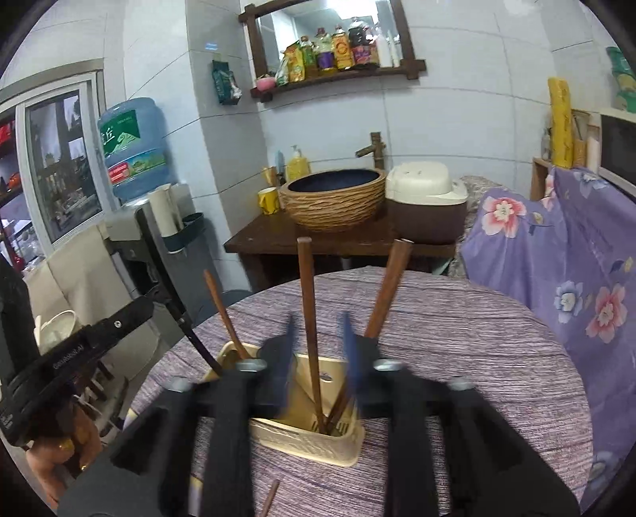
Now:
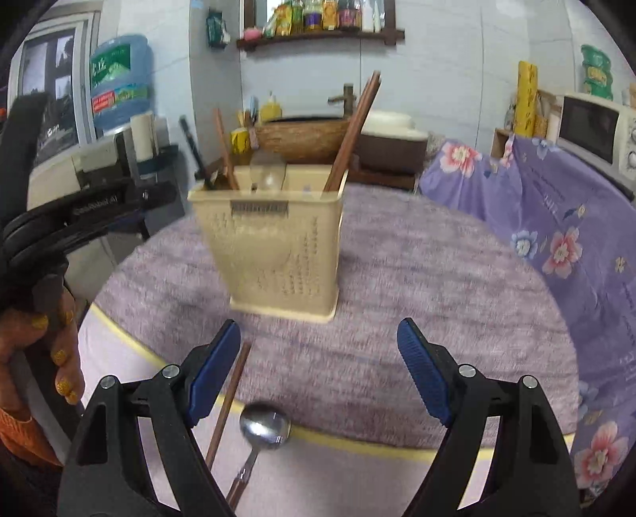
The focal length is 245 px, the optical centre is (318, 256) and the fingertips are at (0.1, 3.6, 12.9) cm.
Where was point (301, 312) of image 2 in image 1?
[326, 456]
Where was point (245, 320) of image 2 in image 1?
[274, 458]
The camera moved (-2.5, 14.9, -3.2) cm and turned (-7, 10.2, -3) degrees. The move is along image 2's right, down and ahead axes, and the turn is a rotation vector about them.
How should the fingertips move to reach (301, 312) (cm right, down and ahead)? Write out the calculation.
Match in image 1: (326, 456)
Lens distortion: too large to triangulate
Estimated depth: about 27.6 cm
Right of the camera = (x - centre x) * depth / focal length = (301 - 318) * 27.6 / 245 = -1.9 cm
Down from the camera = (y - centre y) * depth / focal length = (312 - 256) * 27.6 / 245 = 6.3 cm
From the fingertips = (right, down, depth) - fingertips = (-1.9, 6.3, 27.6) - (0.1, 3.6, 12.9) = (-2.0, 2.7, 14.7) cm
If I closed now, would that point be between the fingertips? no
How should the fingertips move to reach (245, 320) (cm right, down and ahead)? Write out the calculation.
Match in image 1: (274, 458)
Lens distortion: too large to triangulate
Estimated depth: about 28.0 cm
Right of the camera: about -8.9 cm
Down from the camera: about 7.7 cm
From the fingertips = (right, down, depth) - fingertips = (-8.9, 7.7, 28.0) - (0.1, 3.6, 12.9) = (-9.0, 4.1, 15.1) cm
If I closed now, would that point be between the fingertips? no
